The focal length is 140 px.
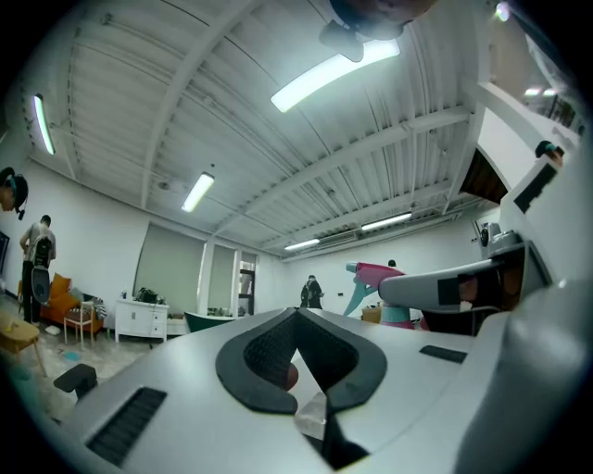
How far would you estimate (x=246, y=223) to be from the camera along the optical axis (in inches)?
138.50

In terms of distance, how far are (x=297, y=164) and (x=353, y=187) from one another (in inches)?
45.04

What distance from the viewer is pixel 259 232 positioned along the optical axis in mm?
4066

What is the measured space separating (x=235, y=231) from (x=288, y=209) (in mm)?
1874

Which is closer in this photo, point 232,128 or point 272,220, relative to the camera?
point 232,128

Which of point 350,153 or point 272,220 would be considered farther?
point 272,220

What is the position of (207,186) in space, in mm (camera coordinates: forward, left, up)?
(1751, 1263, 735)

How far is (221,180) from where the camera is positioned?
6.871 ft

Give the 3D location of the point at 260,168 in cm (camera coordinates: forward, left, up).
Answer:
(195.9, 52.0, 105.7)

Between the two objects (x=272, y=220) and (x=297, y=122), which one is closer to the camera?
(x=297, y=122)

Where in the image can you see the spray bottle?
(378,277)

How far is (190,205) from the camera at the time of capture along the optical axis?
2.105 metres

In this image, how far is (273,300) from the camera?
16.044ft

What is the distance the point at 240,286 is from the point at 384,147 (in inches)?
195.76

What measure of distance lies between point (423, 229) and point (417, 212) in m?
0.692

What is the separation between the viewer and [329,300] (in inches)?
172.21

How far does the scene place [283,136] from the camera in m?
1.515

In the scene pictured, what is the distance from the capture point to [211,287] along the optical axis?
3408mm
